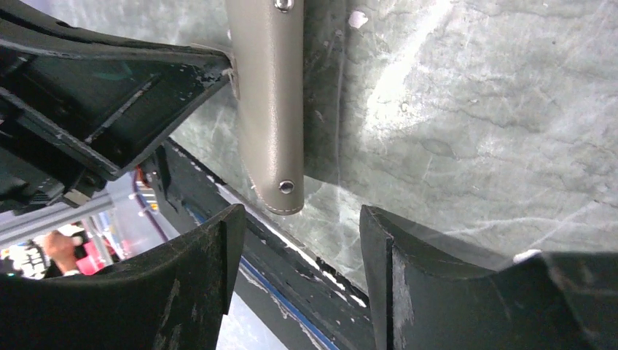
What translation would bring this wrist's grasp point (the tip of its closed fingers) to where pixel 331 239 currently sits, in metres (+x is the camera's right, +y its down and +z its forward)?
(0.015, 0.019, 0.032)

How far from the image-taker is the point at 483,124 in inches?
4.02

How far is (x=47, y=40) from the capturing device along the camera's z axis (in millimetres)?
136

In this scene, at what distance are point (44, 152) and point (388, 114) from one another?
0.163 metres

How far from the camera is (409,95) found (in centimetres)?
11.7

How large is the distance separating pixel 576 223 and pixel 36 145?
0.221 m

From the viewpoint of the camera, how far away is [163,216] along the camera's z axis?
15.98 inches

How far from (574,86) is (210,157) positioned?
0.233 m

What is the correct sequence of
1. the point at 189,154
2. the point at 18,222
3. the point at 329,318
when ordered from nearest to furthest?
the point at 329,318 → the point at 189,154 → the point at 18,222

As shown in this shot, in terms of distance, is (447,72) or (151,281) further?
(447,72)

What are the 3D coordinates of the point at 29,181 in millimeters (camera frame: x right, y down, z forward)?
(-130, 3, 143)

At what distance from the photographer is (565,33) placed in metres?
0.080

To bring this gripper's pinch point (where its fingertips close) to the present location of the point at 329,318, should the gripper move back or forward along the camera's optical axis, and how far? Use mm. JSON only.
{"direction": "forward", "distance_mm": 61}

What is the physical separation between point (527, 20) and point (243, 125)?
0.423ft

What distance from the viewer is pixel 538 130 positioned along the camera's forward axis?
92 mm

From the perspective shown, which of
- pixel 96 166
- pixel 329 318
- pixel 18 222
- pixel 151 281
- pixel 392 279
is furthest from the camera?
pixel 18 222

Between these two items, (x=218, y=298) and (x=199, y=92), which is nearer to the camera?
(x=218, y=298)

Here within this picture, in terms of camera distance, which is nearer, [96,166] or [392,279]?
[392,279]

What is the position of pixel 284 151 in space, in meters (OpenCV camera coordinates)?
(-0.013, -0.009, 0.134)

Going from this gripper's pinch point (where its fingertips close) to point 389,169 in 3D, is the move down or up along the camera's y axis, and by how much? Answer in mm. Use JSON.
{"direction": "up", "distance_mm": 20}

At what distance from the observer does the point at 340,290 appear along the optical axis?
19.0cm

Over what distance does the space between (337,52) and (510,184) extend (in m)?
0.083

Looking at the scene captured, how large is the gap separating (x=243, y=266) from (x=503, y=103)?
0.233 meters

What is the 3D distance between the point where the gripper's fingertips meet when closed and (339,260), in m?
0.049

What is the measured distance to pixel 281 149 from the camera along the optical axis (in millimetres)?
134

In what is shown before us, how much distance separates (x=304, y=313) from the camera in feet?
0.767

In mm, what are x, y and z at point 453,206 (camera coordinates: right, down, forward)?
(53, 13, 120)
